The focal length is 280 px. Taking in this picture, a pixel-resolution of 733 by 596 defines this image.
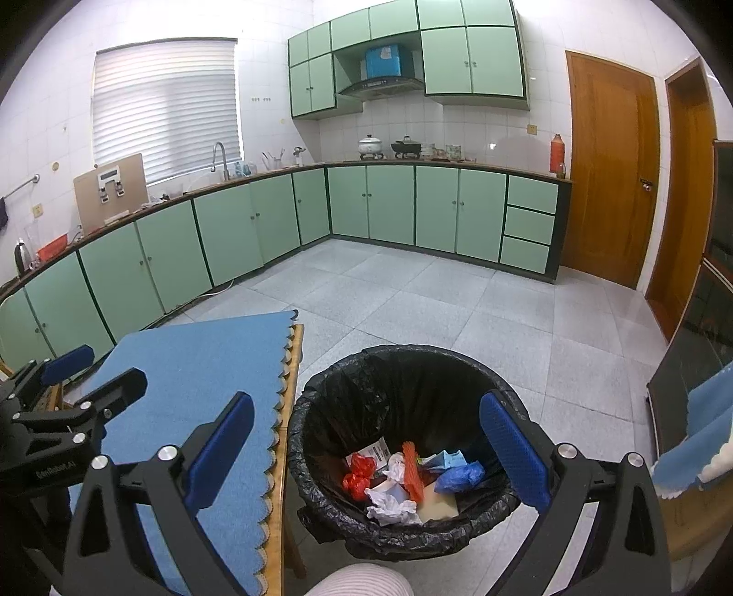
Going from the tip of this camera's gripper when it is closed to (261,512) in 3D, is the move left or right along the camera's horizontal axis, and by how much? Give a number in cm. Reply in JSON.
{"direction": "left", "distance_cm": 13.0}

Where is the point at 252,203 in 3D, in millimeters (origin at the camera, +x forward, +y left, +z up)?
(1959, 899, 852)

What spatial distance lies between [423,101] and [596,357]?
100.67 inches

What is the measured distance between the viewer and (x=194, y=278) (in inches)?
68.36

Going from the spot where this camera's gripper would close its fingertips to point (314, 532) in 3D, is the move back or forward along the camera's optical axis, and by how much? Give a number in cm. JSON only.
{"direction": "forward", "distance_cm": 16.4}

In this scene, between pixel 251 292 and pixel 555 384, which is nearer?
pixel 555 384

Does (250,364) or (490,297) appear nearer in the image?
(250,364)

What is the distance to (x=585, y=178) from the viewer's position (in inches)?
63.89

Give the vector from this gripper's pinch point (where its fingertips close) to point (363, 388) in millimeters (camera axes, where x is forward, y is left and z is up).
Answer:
(335, 8, -92)

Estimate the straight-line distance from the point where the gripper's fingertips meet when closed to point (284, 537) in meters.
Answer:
0.30

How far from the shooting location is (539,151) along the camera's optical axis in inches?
69.90

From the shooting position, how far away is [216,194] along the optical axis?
5.505 feet

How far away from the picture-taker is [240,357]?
0.52 m

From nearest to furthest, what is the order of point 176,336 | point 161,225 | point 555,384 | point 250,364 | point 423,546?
point 423,546 → point 250,364 → point 176,336 → point 555,384 → point 161,225

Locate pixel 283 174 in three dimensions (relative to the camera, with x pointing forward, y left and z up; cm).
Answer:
(211.6, 70.6, 116.5)

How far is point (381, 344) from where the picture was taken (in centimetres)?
136.3

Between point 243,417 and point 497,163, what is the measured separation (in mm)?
2671

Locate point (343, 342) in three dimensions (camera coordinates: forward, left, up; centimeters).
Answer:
(138.7, 11.7, -14.9)

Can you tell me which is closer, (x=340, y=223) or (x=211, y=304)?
(x=211, y=304)

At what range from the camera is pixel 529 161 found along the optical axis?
187.6 cm

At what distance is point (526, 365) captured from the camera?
1.14 m

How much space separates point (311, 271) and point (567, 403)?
75.74 inches

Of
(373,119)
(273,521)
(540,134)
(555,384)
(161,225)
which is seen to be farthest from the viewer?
(373,119)

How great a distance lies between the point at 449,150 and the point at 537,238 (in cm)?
95.5

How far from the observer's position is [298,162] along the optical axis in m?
2.75

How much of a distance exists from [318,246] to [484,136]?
6.260 ft

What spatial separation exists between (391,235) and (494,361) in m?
1.61
